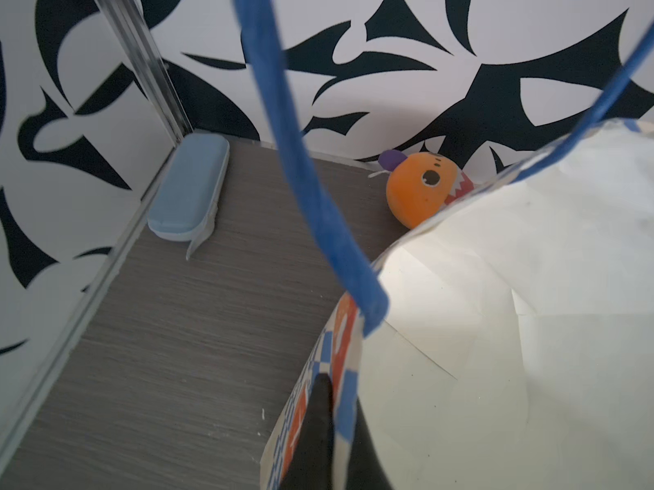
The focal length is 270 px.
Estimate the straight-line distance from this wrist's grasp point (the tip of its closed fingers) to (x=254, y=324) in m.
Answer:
0.28

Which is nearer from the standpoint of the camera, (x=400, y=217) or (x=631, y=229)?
(x=631, y=229)

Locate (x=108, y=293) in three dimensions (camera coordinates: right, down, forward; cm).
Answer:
(-29.0, 6.0, 36.5)

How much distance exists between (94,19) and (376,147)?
42.9 centimetres

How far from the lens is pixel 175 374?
1.083 ft

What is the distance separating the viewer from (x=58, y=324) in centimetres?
38.8

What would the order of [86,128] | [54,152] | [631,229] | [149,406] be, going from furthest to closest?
[86,128], [54,152], [149,406], [631,229]

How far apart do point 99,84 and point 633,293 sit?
1.952 ft

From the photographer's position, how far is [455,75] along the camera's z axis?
36.0 cm

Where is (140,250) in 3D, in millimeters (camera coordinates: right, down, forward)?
(-267, 7, 394)

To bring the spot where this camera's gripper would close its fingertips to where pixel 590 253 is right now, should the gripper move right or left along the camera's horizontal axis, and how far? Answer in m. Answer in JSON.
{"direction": "right", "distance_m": 0.155}

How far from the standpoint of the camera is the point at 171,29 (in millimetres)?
382

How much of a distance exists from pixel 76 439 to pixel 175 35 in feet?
1.61

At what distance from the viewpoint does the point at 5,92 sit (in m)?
0.28

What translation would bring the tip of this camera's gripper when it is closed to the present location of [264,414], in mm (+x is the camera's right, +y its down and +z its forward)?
(-71, 133, 221)

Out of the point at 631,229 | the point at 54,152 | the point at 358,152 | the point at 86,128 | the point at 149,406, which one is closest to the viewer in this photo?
the point at 631,229

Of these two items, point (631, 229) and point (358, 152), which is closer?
point (631, 229)

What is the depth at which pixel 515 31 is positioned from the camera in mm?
308

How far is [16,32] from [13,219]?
7.30 inches

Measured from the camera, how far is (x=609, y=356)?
198 mm

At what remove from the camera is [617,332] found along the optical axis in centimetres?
18.9

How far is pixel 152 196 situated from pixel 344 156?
0.36 m

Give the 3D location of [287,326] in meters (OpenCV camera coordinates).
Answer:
(-0.050, 0.098, 0.360)

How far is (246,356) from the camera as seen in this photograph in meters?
0.34

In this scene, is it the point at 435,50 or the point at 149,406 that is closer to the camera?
the point at 149,406

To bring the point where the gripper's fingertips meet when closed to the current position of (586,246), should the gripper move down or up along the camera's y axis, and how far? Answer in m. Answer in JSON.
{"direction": "up", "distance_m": 0.047}

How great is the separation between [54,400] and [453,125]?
24.20 inches
